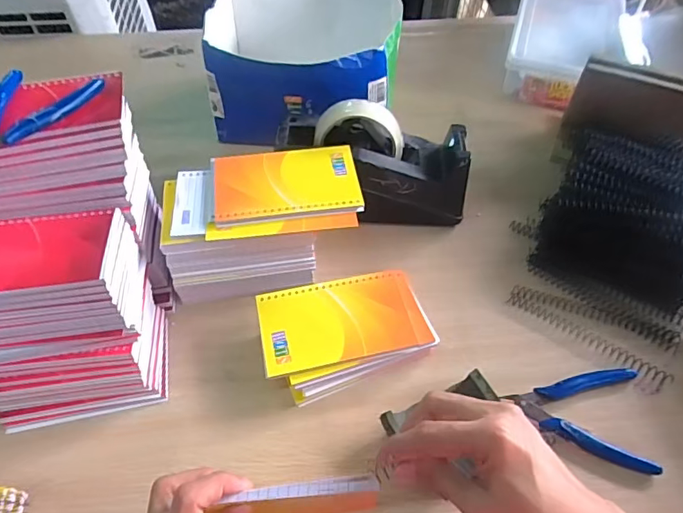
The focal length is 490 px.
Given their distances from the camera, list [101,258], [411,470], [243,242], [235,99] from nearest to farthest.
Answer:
[411,470], [101,258], [243,242], [235,99]

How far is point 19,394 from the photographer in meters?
0.401

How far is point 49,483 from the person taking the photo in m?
0.388

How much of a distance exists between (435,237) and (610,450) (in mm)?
252

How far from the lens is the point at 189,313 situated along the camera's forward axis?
47.8 centimetres

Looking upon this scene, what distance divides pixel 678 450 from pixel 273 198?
397 millimetres

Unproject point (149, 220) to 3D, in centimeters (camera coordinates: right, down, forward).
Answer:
(-18.1, -3.4, 46.2)

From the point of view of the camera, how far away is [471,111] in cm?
68.9

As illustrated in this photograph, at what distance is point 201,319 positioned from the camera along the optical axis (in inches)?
18.62

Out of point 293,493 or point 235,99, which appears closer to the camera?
point 293,493

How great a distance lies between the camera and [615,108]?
57.0 centimetres

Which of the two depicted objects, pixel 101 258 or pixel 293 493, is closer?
pixel 293 493

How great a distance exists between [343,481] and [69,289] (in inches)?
9.16

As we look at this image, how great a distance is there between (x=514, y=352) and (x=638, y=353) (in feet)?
0.369

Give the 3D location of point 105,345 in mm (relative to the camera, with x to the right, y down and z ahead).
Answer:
(-185, 70, 385)

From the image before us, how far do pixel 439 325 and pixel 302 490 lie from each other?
0.706 ft

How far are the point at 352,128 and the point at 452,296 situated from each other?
196mm

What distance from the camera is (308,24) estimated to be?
0.687 metres

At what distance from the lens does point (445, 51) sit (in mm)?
769

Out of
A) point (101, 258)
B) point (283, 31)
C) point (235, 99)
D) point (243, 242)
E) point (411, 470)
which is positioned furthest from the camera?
point (283, 31)

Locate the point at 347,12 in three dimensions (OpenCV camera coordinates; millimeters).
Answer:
(9, -333, 670)

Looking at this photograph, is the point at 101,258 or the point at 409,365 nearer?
the point at 101,258

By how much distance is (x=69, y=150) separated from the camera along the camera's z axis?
15.44 inches
